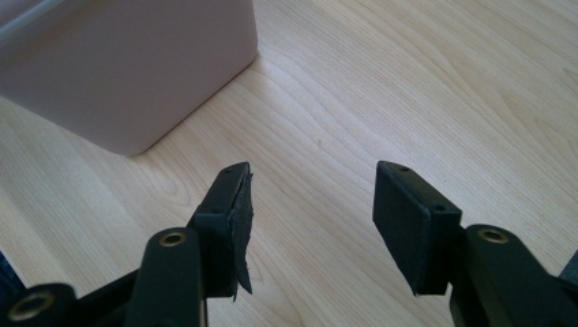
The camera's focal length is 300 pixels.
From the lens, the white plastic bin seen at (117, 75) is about 6.3 inches away.
